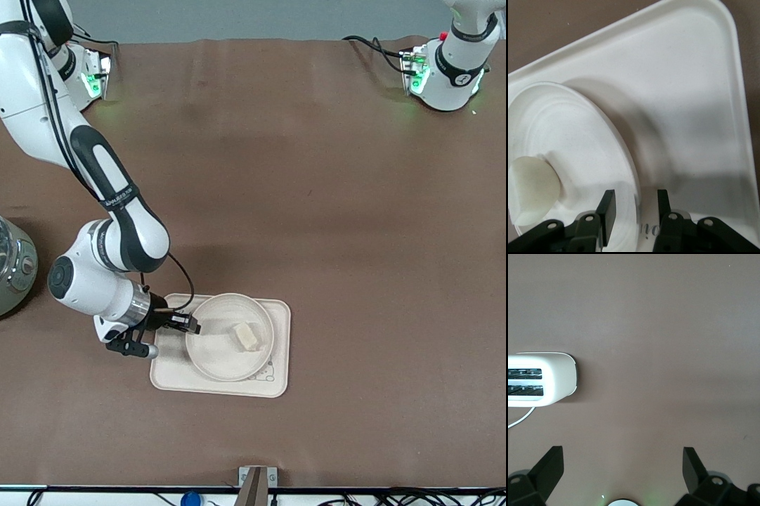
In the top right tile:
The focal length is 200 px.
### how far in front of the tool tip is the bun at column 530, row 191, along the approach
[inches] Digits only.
1.0

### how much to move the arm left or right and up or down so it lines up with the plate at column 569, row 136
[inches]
left: 2.6; up: 1.8

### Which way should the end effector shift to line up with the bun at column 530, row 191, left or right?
left

